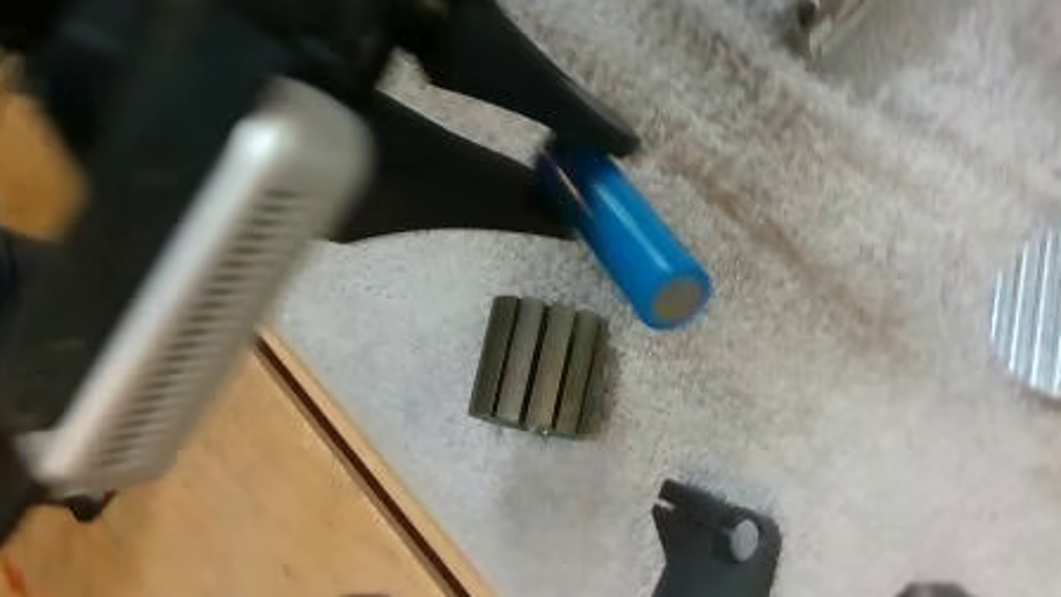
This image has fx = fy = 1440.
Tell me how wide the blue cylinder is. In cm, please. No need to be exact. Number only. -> 2
